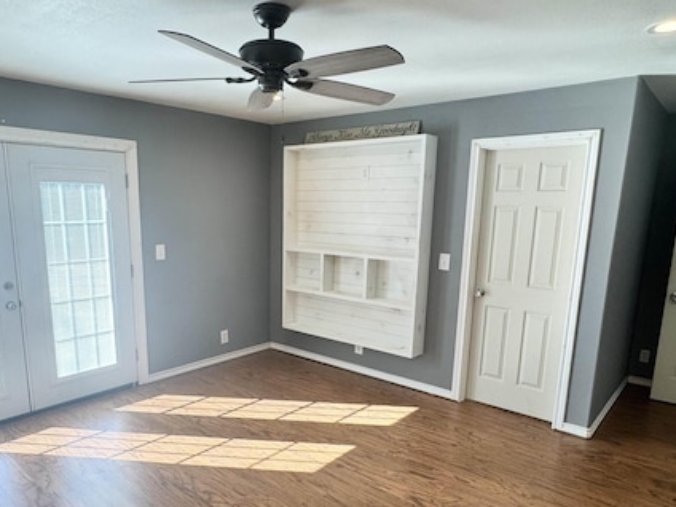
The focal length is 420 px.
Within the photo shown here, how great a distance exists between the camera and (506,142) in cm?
324

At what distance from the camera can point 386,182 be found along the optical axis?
3817 mm

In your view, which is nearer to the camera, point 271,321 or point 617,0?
point 617,0

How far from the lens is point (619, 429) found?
328 cm

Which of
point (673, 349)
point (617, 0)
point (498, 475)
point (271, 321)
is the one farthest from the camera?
point (271, 321)

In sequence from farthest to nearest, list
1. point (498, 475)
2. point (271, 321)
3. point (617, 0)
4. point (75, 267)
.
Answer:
point (271, 321) → point (75, 267) → point (498, 475) → point (617, 0)

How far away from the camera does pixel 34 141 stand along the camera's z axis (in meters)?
2.82

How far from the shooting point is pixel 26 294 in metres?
2.88

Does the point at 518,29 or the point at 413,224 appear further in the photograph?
the point at 413,224

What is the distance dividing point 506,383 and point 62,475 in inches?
124

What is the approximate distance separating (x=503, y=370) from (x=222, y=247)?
2.77m

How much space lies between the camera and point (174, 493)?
231 centimetres

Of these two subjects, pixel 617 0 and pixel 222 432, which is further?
pixel 222 432

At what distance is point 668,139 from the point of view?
3964 mm

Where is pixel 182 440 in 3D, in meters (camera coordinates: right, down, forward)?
(-1.08, 1.28, 2.83)

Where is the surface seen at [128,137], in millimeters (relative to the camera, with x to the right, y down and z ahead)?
(-1724, -942, 3339)

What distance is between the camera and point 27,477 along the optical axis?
2350mm

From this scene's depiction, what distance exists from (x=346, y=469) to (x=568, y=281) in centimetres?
204

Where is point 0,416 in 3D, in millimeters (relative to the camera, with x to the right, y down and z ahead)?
(-2404, 1162, 2851)

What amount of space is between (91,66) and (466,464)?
3.41 metres

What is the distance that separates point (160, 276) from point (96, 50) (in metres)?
2.00

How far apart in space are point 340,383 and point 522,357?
1.56 meters

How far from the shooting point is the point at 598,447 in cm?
302
